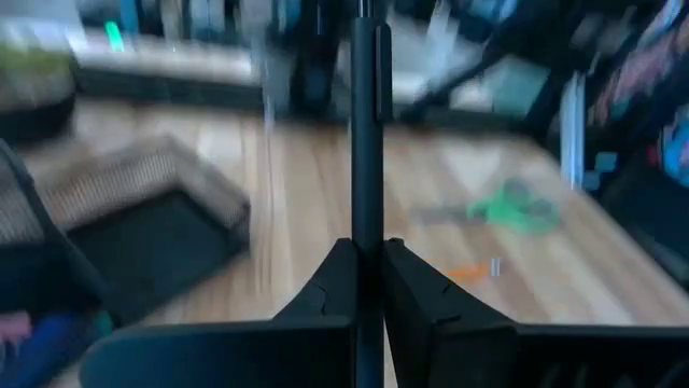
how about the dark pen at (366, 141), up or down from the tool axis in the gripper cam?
The gripper should go up.
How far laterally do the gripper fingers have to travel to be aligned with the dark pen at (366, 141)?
From here, 0.5 cm to the left.
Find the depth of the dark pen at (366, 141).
Estimated at 9.7 cm.
